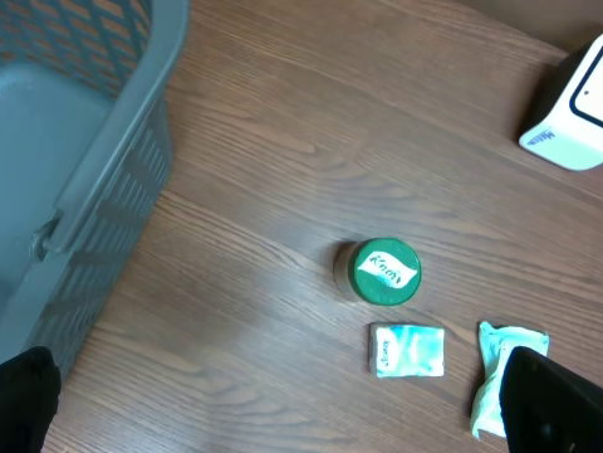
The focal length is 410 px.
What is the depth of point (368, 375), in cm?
45.9
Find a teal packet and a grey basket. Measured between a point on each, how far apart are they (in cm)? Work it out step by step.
Teal packet: pixel (406, 346), depth ~ 43.5 cm
Grey basket: pixel (13, 161), depth ~ 44.3 cm
Offset in the image plane ~ 47.1 cm
Depth offset = 44.3 - 43.5 = 0.8 cm
Distance = sqrt(offset in the image plane**2 + depth offset**2) = sqrt(47.1**2 + 0.8**2) = 47.1 cm
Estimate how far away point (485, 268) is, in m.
0.477
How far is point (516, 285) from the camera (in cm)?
47.6
